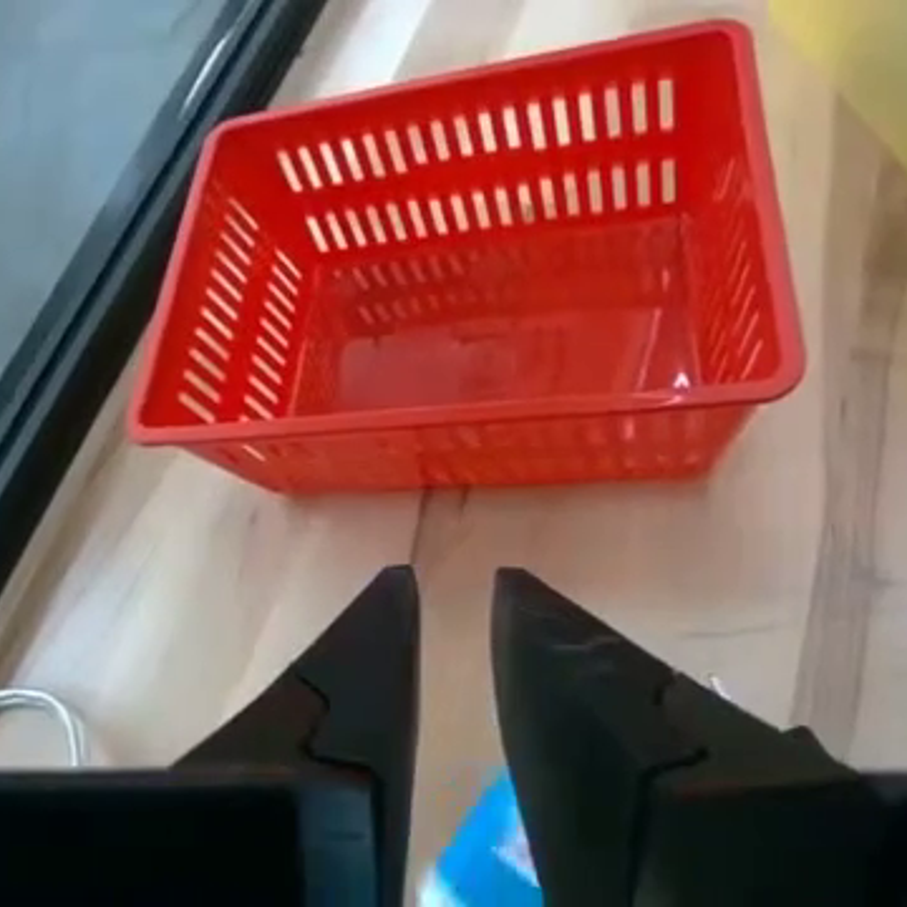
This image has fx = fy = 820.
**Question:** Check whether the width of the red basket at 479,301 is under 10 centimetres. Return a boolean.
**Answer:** False

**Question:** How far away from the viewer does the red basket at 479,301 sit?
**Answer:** 26.5 centimetres.

